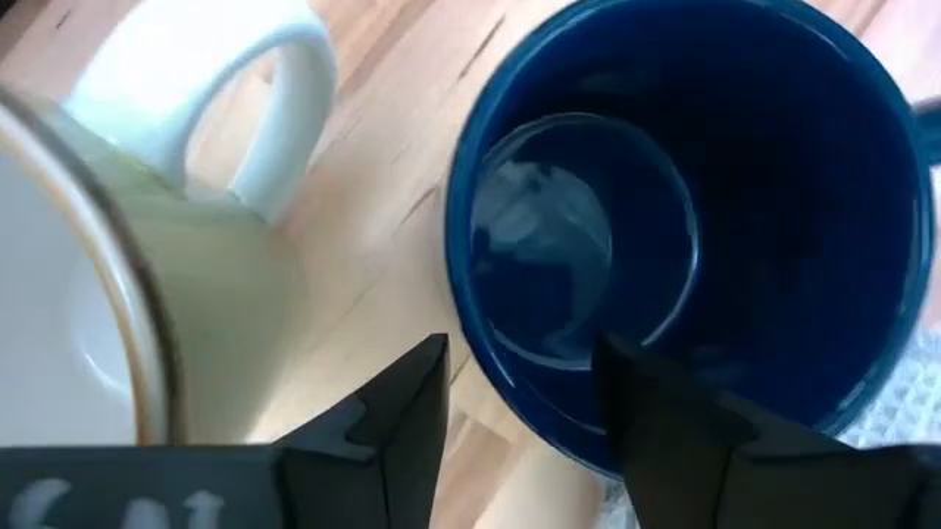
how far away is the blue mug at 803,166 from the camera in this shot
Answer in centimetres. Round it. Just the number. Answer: 12
